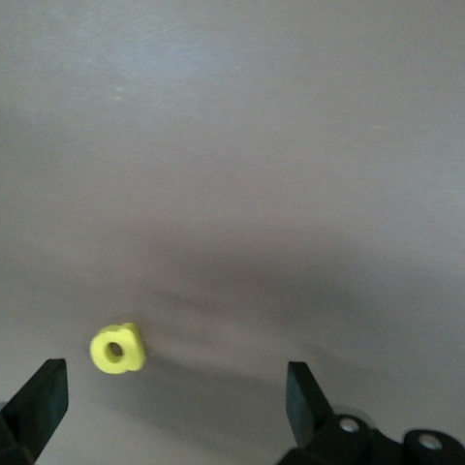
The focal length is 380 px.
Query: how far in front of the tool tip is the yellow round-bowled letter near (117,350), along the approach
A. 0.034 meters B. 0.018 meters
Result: A
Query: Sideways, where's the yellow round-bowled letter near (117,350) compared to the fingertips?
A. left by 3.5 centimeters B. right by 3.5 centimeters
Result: A
